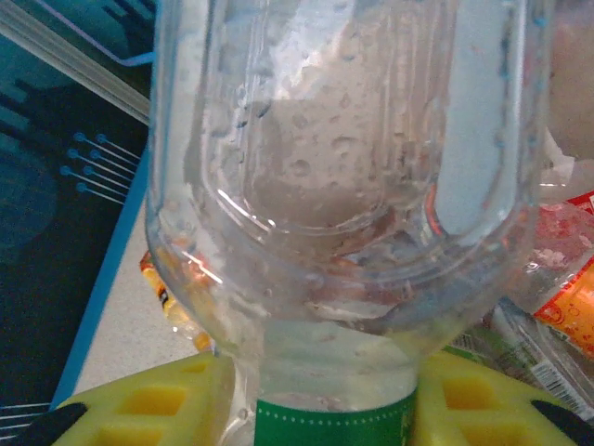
Is point (451, 394) set back farther from the camera than point (30, 367)?
=> No
How far does point (537, 403) lie from the point of view of this shot?
=> 0.061 metres
What's the camera's distance to point (73, 205)?
=> 0.723 metres
How far does point (66, 359) lie from the point of view of this shot?
=> 0.741 metres
What's the distance to point (563, 359) from the camera position?
=> 0.195 metres
distance from camera to point (60, 263)?
=> 0.714 metres
Any idea how far point (30, 367) is from point (537, 403)?
=> 0.869 metres
